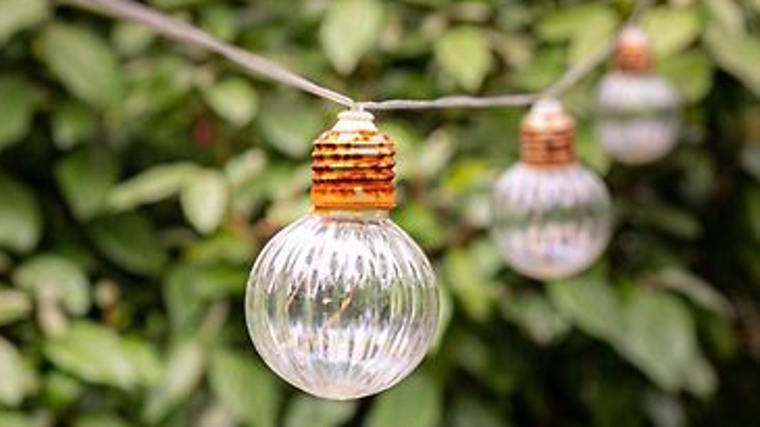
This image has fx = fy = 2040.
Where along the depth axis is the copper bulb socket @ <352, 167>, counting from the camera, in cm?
Estimated at 61.8 cm.

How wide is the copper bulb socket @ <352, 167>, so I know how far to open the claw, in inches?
I'd put it at 1.0 in.

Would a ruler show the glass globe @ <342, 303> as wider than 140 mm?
no

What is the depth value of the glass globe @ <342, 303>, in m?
Depth: 0.610 m.

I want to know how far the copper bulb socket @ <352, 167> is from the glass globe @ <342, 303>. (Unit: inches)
Roughly 1.6 in in a straight line.

